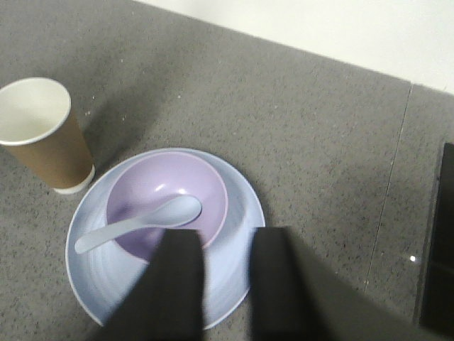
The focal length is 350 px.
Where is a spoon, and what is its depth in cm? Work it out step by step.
Location: (177, 212)
Opposite edges: (76, 252), (200, 203)
Apparent span = √((200 − 76)² + (252 − 203)²) = 133 px
Actual span ≈ 14.8 cm
Depth = focal length × actual span ÷ apparent span = 350 × 14.8 ÷ 133 = 38.9 cm
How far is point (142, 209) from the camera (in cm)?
42.5
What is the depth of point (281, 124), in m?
0.522
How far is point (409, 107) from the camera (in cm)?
54.6
